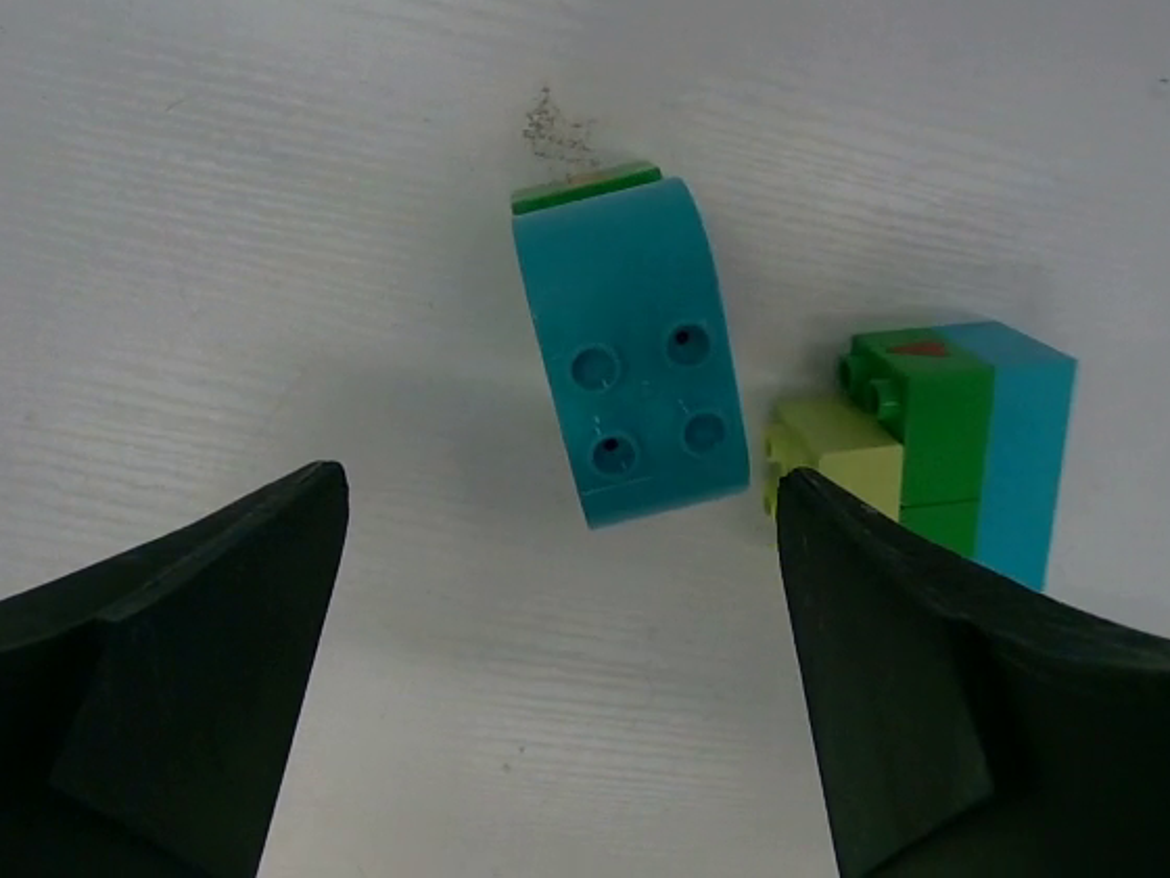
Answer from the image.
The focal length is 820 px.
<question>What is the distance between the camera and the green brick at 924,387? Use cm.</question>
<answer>About 17 centimetres</answer>
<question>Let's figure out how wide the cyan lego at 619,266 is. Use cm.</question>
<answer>About 3 centimetres</answer>
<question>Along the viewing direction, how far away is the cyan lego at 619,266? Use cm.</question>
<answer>About 13 centimetres</answer>
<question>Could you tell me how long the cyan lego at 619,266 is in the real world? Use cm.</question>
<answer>About 6 centimetres</answer>
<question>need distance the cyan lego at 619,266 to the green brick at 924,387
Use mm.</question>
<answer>About 79 millimetres</answer>
